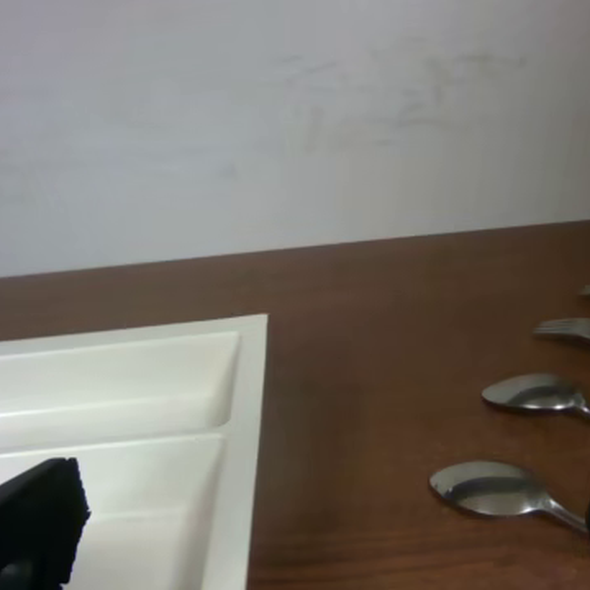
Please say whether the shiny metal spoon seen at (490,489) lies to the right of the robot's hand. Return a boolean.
True

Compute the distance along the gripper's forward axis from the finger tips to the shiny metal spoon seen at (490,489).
6.3 in.

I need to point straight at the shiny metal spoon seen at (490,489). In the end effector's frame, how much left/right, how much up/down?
3.6 in to the right / 6.3 in down.

